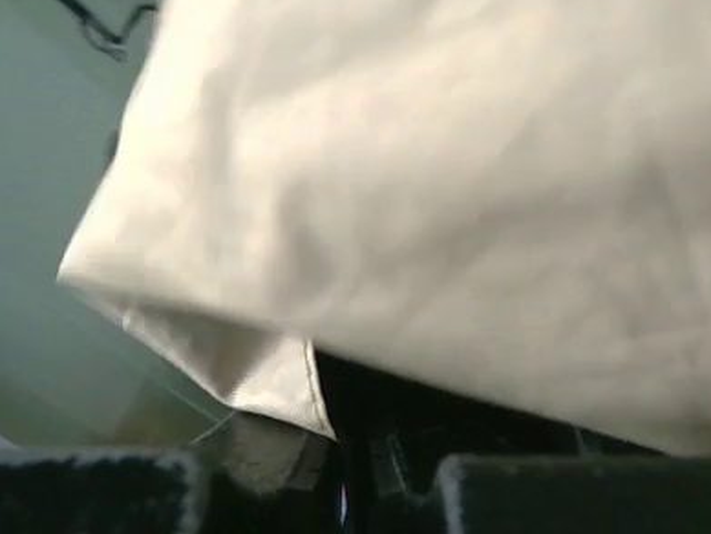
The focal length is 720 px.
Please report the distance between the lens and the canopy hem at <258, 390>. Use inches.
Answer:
About 3.9 in from the camera.
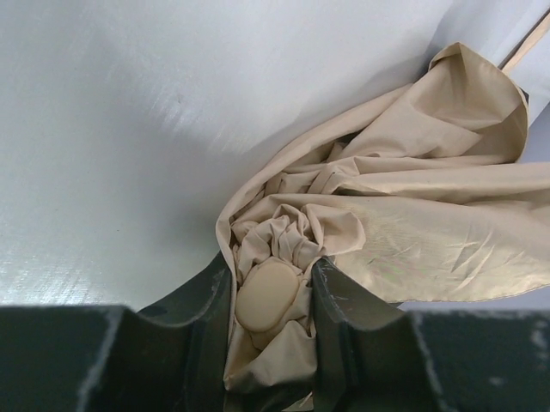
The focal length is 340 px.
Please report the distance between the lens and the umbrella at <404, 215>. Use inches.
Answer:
About 6.0 in from the camera.
